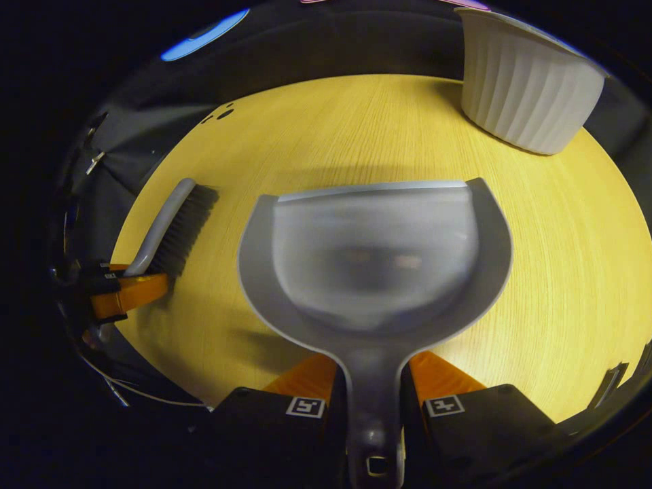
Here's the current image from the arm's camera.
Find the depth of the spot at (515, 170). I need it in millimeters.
About 182 millimeters.
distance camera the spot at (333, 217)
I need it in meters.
That's 0.187 meters.
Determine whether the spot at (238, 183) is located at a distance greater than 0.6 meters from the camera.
No.
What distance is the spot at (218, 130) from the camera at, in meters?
It's roughly 0.436 meters from the lens.
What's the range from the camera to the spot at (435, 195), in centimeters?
16.3 centimeters, roughly.
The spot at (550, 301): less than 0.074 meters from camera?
No.
